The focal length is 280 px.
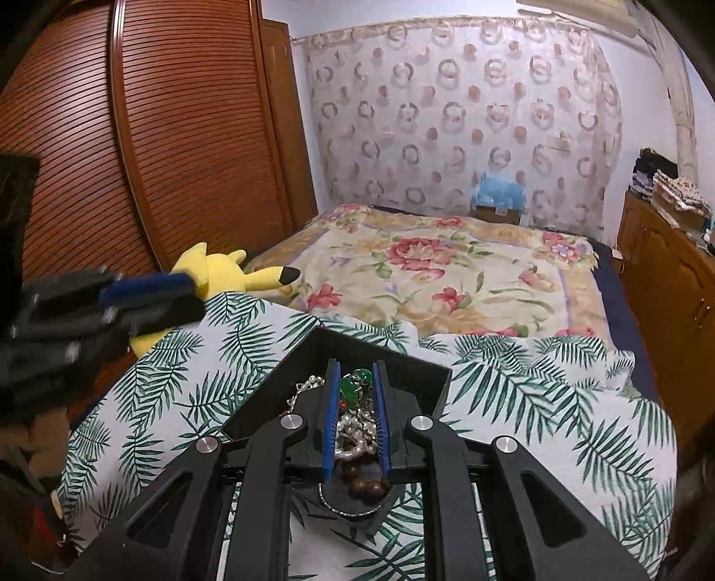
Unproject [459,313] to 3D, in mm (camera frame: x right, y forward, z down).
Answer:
(286, 729, 34)

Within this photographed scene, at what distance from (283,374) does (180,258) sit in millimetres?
619

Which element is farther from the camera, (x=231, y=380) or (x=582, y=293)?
(x=582, y=293)

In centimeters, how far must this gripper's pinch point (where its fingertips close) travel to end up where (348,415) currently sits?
8.6

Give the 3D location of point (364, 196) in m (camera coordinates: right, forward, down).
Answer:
(0.071, 2.126, -0.850)

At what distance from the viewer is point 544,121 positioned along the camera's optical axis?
3.815 feet

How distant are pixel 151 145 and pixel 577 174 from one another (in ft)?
7.352

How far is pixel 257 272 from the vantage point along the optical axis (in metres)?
0.750

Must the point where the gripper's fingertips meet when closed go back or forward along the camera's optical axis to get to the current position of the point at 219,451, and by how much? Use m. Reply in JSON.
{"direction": "back", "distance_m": 0.066}

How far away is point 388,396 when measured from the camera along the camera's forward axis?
9.6 centimetres

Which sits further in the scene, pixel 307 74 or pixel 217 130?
pixel 307 74

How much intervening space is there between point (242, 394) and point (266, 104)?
50.52 inches

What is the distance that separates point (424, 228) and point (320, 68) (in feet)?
5.399

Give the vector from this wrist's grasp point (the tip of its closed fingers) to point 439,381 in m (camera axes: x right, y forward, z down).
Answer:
(0.060, 0.063, 0.023)

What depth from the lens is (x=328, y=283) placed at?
0.923m

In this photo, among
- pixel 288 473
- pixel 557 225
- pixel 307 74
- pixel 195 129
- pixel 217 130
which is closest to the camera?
pixel 288 473

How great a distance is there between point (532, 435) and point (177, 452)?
33.5 centimetres

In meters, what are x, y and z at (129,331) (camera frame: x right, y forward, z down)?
(-0.097, 0.088, 0.013)

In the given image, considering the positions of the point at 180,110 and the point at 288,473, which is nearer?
the point at 288,473

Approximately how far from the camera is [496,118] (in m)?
1.332

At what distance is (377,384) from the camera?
0.105m

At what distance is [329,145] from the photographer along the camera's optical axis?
1973mm

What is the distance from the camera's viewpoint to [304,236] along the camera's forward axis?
1.198 metres

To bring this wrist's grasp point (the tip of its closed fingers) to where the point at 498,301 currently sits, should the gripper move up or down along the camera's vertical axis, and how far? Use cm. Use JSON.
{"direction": "up", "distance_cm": 3.7}

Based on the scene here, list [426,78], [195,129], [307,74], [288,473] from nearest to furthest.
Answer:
[288,473] < [195,129] < [426,78] < [307,74]

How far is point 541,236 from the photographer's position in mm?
1028

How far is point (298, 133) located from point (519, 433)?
91.61 inches
